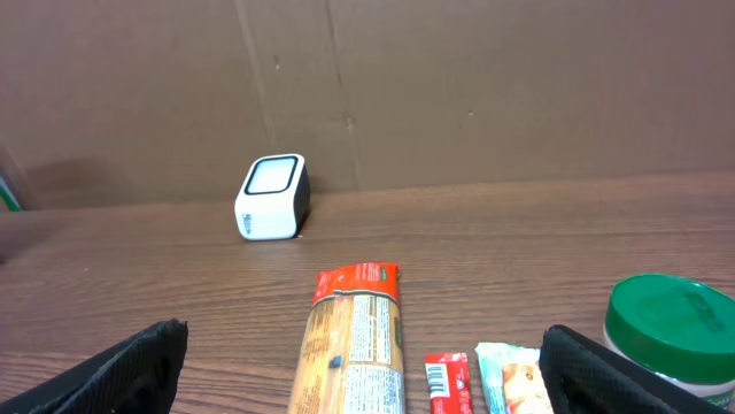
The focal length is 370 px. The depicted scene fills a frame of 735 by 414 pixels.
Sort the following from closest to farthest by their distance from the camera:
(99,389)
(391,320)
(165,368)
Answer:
(99,389)
(165,368)
(391,320)

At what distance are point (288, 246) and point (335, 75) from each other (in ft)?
0.892

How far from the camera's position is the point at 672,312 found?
0.706 feet

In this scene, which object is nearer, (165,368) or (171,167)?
(165,368)

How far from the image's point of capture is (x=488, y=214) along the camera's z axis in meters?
0.510

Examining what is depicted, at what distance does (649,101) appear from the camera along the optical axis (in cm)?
50.5

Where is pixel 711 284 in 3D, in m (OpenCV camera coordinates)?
(0.316, 0.072, 0.335)

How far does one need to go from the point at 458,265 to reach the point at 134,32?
24.83 inches

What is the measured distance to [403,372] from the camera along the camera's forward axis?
0.934 feet

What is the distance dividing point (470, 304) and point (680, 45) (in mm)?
440

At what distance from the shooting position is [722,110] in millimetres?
493

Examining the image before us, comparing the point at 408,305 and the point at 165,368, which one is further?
the point at 408,305

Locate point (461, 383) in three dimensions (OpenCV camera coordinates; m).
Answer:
(0.072, 0.132, 0.274)

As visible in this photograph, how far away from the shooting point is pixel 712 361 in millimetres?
189

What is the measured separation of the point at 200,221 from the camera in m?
0.636

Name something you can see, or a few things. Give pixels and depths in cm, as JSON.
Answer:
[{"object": "long orange-ended packet", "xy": [354, 337], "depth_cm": 29.9}, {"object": "green-lidded jar", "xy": [674, 326], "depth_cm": 20.6}, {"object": "thin red stick pack", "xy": [448, 383], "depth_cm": 27.5}, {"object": "brown cardboard wall", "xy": [459, 81], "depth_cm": 54.3}]

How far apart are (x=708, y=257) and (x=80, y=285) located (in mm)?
742

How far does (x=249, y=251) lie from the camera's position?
515 mm
